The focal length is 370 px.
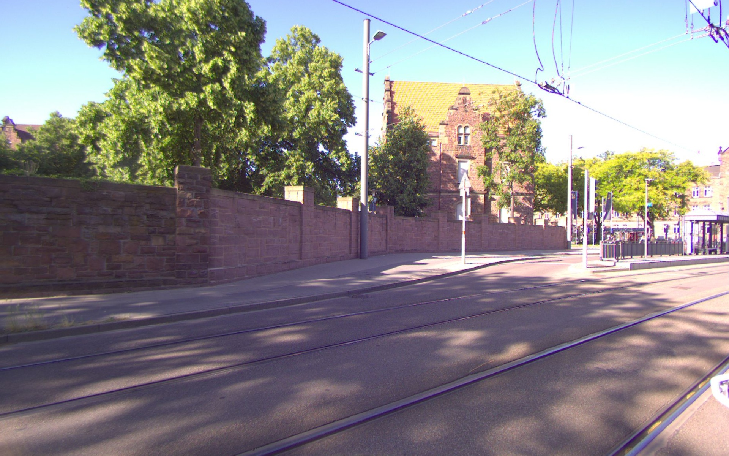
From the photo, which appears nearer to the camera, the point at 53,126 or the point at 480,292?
the point at 480,292

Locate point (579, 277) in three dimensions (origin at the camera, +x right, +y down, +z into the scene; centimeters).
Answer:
(719, 154, 1266)

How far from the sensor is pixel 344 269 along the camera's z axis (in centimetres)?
1231

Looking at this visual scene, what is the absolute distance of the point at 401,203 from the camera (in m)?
25.2

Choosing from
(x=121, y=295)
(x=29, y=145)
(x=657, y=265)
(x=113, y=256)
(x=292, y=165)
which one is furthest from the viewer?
(x=29, y=145)

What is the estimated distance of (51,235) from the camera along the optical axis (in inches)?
297

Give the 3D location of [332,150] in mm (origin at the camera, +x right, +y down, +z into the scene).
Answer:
(-3025, -6624, 32136)

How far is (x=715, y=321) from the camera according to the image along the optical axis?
654 cm

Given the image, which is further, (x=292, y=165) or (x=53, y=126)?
(x=53, y=126)

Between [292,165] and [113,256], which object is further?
[292,165]

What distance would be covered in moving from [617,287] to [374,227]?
11.4m

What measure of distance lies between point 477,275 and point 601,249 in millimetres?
9738

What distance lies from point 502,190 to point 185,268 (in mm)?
36277

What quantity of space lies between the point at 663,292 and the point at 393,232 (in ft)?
45.0

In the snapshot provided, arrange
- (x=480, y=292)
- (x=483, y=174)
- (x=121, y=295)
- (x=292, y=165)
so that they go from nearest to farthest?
(x=121, y=295) → (x=480, y=292) → (x=292, y=165) → (x=483, y=174)

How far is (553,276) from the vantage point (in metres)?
12.7

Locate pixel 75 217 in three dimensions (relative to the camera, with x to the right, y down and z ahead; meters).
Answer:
(-6.03, -0.26, 7.73)

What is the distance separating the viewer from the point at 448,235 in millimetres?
25223

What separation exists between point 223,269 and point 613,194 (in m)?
56.2

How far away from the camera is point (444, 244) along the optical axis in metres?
24.7

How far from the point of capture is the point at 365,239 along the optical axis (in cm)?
1847

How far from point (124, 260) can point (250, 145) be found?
29.6 metres

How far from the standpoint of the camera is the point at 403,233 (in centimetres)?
2241
